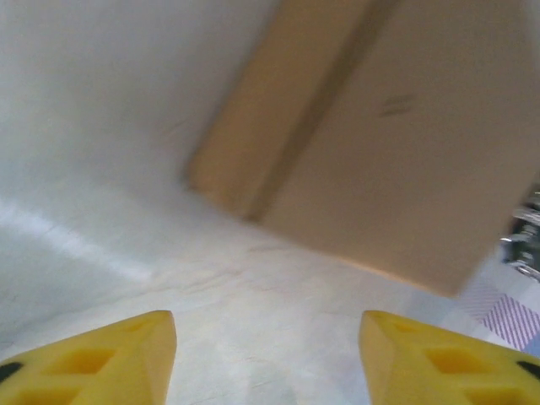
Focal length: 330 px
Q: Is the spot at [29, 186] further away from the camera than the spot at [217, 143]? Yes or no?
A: no
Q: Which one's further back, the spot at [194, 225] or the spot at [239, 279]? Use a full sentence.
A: In this photo, of the spot at [194, 225] and the spot at [239, 279], the more distant one is the spot at [239, 279].
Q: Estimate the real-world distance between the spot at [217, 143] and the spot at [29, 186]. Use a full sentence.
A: In the real scene, the spot at [217, 143] and the spot at [29, 186] are separated by 7.9 centimetres, point to point.
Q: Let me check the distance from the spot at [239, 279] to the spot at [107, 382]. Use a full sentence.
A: From the spot at [239, 279] to the spot at [107, 382] it is 16.1 centimetres.
